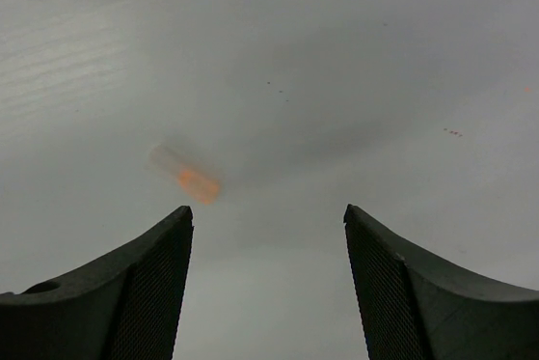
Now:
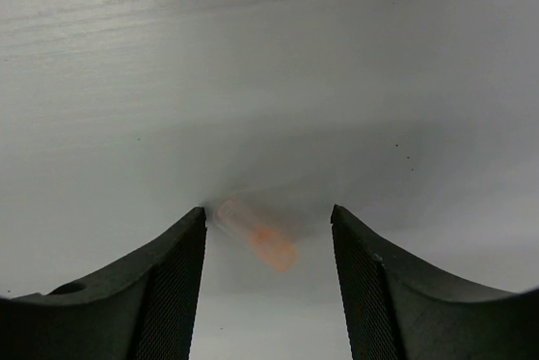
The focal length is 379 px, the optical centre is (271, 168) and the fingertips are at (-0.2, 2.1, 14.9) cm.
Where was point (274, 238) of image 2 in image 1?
[198, 177]
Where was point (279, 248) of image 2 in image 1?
[204, 186]
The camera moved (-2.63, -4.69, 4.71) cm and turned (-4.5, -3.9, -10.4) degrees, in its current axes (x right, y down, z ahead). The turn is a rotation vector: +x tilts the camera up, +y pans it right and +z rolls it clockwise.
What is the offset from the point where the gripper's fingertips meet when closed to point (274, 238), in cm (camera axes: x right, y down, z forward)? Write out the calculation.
Same point in image 1: (198, 177)
Lens distortion: small
With the camera's turn undone = (198, 177) rotated by (4.5, 3.9, 10.4) degrees = (226, 137)
Disparity in y = 137 - 238 = -101 px
Pixels from centre = 137 - 168 = -31 px
Depth = (focal length · move down - pixels from centre · move ahead) / disparity = (379 · (-4.69) - (-31) · 4.71) / (-101) = (-1777.51 - (-146.01)) / (-101) = -1631.5 / (-101) = 16.2 cm
Right of the camera = (x - centre x) · depth / focal length = (274 - 271) · 16.2 / 379 = 0.1 cm
Down from the camera = (y - centre y) · depth / focal length = (238 - 168) · 16.2 / 379 = 3.0 cm
Offset = (right, down, depth) - fingertips = (0.1, 3.0, 16.2) - (-0.2, 2.1, 14.9) = (0.3, 0.9, 1.3) cm
Would closing now pinch that exact spot? maybe
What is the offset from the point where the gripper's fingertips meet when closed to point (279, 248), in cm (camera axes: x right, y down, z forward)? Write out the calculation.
Same point in image 1: (204, 186)
Lens distortion: small
With the camera's turn undone = (204, 186) rotated by (4.5, 3.9, 10.4) degrees = (231, 146)
Disparity in y = 146 - 248 = -102 px
Pixels from centre = 146 - 168 = -22 px
Depth = (focal length · move down - pixels from centre · move ahead) / disparity = (379 · (-4.69) - (-22) · 4.71) / (-102) = (-1777.51 - (-103.62)) / (-102) = -1673.89 / (-102) = 16.4 cm
Right of the camera = (x - centre x) · depth / focal length = (279 - 271) · 16.4 / 379 = 0.3 cm
Down from the camera = (y - centre y) · depth / focal length = (248 - 168) · 16.4 / 379 = 3.5 cm
Offset = (right, down, depth) - fingertips = (0.3, 3.5, 16.4) - (-0.2, 2.1, 14.9) = (0.5, 1.4, 1.5) cm
Would closing now pinch that exact spot? no
